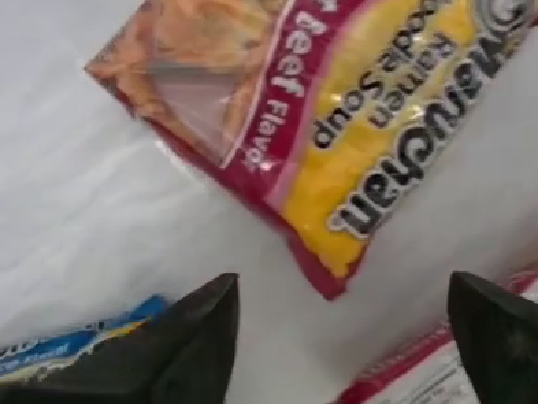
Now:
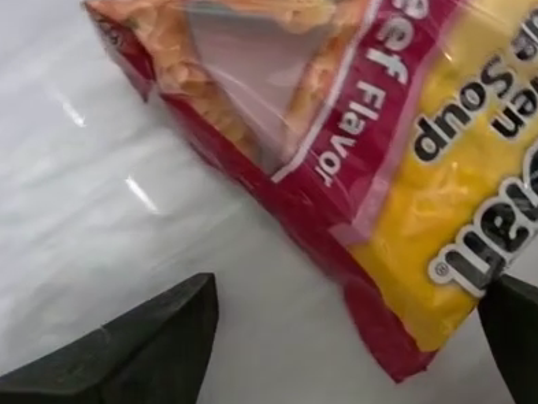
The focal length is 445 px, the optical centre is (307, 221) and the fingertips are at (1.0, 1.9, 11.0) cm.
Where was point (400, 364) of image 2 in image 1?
[328, 288]
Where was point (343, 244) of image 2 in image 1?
[274, 208]
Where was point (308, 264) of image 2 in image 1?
[260, 222]
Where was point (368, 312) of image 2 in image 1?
[302, 253]
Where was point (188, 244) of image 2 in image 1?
[176, 212]
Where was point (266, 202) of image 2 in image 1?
[221, 182]
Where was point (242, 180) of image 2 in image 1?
[202, 168]
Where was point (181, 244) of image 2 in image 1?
[171, 212]
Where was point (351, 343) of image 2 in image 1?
[295, 275]
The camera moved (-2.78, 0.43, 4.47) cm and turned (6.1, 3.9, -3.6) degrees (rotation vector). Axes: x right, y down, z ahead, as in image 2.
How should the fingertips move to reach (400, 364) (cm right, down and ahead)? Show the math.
In image 1: (328, 288)
Lens distortion: small
Corrected for the turn = (328, 288) rotated by (-6.1, -3.9, 3.6) degrees = (292, 338)
Disparity in x = 292 - 400 = -108 px
Pixels from centre = 292 - 307 = -15 px
Depth = (focal length · move right - pixels from centre · move ahead) / disparity = (445 · (-2.78) - (-15) · 4.47) / (-108) = (-1237.1 - (-67.05)) / (-108) = -1170.05 / (-108) = 10.8 cm
Right of the camera = (x - centre x) · depth / focal length = (400 - 307) · 10.8 / 445 = 2.3 cm
Down from the camera = (y - centre y) · depth / focal length = (364 - 221) · 10.8 / 445 = 3.5 cm
From the fingertips = (right, down, depth) - fingertips = (2.3, 3.5, 10.8) - (1.0, 1.9, 11.0) = (1.3, 1.6, -0.2) cm
Between the fingers? maybe
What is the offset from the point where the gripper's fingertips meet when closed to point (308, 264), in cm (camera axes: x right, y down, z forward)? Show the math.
In image 1: (260, 222)
Lens distortion: small
Corrected for the turn = (260, 222) rotated by (-6.1, -3.9, 3.6) degrees = (227, 266)
Disparity in x = 227 - 308 = -81 px
Pixels from centre = 227 - 307 = -80 px
Depth = (focal length · move right - pixels from centre · move ahead) / disparity = (445 · (-2.78) - (-80) · 4.47) / (-81) = (-1237.1 - (-357.6)) / (-81) = -879.5 / (-81) = 10.9 cm
Right of the camera = (x - centre x) · depth / focal length = (308 - 307) · 10.9 / 445 = 0.0 cm
Down from the camera = (y - centre y) · depth / focal length = (264 - 221) · 10.9 / 445 = 1.1 cm
From the fingertips = (right, down, depth) - fingertips = (0.0, 1.1, 10.9) - (1.0, 1.9, 11.0) = (-1.0, -0.8, -0.1) cm
Between the fingers? yes
